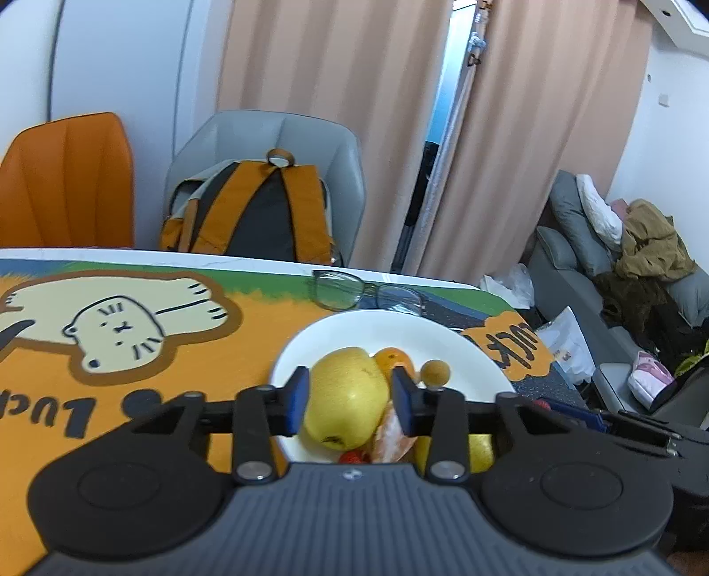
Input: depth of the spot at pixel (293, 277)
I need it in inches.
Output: 15.9 in.
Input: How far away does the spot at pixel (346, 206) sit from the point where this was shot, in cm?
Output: 68.1 cm.
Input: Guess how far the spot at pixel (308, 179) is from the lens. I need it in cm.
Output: 64.2 cm.
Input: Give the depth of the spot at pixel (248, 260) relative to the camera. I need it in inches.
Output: 16.4 in.
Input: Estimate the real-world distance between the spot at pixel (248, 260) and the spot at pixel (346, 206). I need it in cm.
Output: 32.4 cm.
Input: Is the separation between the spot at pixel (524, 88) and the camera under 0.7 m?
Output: No.
